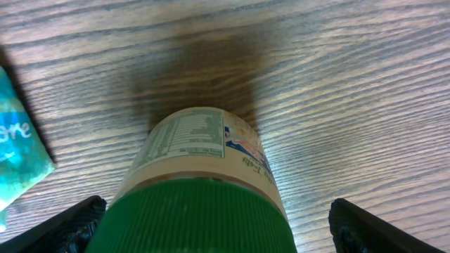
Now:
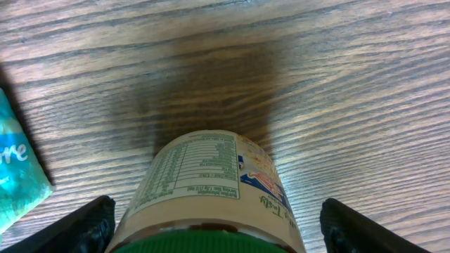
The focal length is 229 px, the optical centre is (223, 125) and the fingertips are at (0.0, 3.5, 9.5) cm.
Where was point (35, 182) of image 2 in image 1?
[39, 158]
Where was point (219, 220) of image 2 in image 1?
[205, 173]
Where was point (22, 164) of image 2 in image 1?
[26, 140]
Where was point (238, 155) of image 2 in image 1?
[224, 126]
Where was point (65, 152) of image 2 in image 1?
[66, 130]
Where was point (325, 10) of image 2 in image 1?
out of view
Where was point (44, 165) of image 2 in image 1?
[46, 143]
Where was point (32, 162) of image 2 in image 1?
[35, 140]
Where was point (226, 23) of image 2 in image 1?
[213, 8]
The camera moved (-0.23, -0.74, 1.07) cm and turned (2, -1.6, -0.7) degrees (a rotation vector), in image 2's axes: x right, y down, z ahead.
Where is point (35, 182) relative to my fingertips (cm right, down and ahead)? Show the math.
In image 1: (39, 158)
Lens distortion: small
Without the rotation = (39, 158) rotated by (-2, 1.6, 0.7) degrees = (48, 163)
Disparity in y = 163 − 182 = -19 px
Pixels from centre = 163 − 125 = 38 px
Depth = (focal length × move down − pixels from centre × move ahead) / disparity = (229 × (-0.74) − 38 × 1.07) / (-19) = (-169.46 − 40.66) / (-19) = -210.12 / (-19) = 11.1 cm
Right of the camera = (x − centre x) × depth / focal length = (35 − 223) × 11.1 / 229 = -9.1 cm
Down from the camera = (y − centre y) × depth / focal length = (182 − 125) × 11.1 / 229 = 2.8 cm
Offset = (right, down, depth) − fingertips = (-9.1, 2.8, 11.1) − (0.0, 3.5, 9.5) = (-9.1, -0.7, 1.6) cm
Would the fingertips close on that exact spot? no
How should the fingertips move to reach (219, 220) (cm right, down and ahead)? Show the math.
In image 1: (205, 173)
Lens distortion: small
Without the rotation = (205, 173) rotated by (-2, 1.6, 0.7) degrees = (211, 181)
Disparity in y = 181 − 220 = -39 px
Pixels from centre = 181 − 125 = 56 px
Depth = (focal length × move down − pixels from centre × move ahead) / disparity = (229 × (-0.74) − 56 × 1.07) / (-39) = (-169.46 − 59.92) / (-39) = -229.38 / (-39) = 5.9 cm
Right of the camera = (x − centre x) × depth / focal length = (219 − 223) × 5.9 / 229 = -0.1 cm
Down from the camera = (y − centre y) × depth / focal length = (220 − 125) × 5.9 / 229 = 2.4 cm
Offset = (right, down, depth) − fingertips = (-0.1, 2.4, 5.9) − (0.0, 3.5, 9.5) = (-0.1, -1.1, -3.6) cm
Would the fingertips close on that exact spot? no
